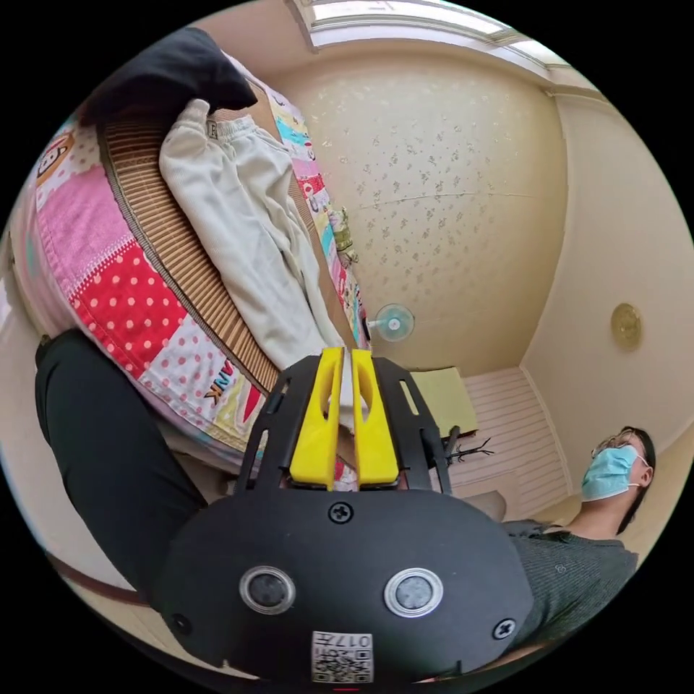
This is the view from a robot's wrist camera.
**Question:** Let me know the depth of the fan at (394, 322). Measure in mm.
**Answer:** 1985 mm

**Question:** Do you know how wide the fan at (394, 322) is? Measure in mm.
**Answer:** 381 mm

